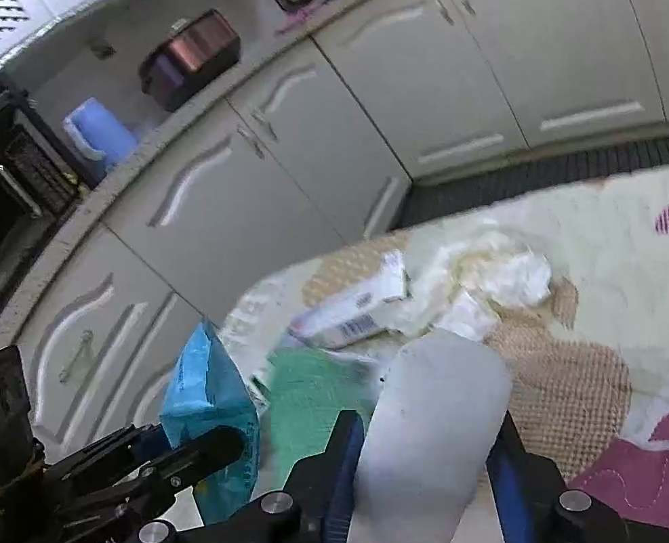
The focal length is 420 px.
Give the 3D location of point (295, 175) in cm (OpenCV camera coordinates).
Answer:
(-11.2, -26.1, 111.5)

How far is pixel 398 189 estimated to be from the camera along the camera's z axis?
4.793ft

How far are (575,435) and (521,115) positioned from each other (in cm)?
122.3

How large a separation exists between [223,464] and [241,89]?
102.7 centimetres

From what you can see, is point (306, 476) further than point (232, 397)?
No

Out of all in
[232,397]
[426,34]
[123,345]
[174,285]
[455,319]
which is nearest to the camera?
[232,397]

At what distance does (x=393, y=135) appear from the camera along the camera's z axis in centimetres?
141.5

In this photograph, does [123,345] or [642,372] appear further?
[123,345]

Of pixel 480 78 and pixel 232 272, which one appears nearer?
pixel 232 272

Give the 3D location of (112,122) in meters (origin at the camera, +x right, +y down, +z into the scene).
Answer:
(-0.647, -0.429, 1.021)

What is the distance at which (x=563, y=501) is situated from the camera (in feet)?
0.210

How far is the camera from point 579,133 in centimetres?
107.6

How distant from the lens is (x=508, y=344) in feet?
0.721

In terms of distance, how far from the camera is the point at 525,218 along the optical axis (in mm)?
282

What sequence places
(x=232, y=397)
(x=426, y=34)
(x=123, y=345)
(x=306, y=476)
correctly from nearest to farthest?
1. (x=306, y=476)
2. (x=232, y=397)
3. (x=123, y=345)
4. (x=426, y=34)

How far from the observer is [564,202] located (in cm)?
26.5

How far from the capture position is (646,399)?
0.144m

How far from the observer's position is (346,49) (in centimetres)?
122.1

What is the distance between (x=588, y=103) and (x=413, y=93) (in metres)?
0.545

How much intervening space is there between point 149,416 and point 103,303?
23.2 cm

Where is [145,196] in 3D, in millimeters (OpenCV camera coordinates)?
(-399, -161, 805)

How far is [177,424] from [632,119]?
131.9cm

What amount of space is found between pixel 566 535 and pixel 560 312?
17.7 cm
